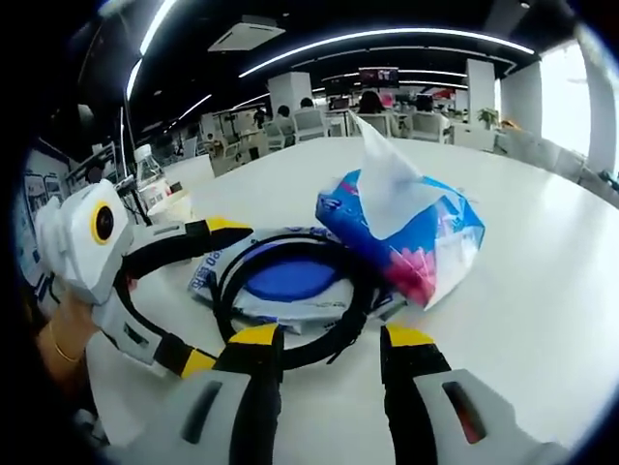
<question>How far off is the point at (443, 342) from the point at (416, 350) (cm)?</question>
<answer>7.1 cm</answer>
<question>How far off is the point at (209, 123) from the point at (290, 305) (cm)?</question>
<answer>599.2 cm</answer>
<question>How far off is the point at (445, 317) from the point at (435, 117) (cm)?</question>
<answer>278.6 cm</answer>
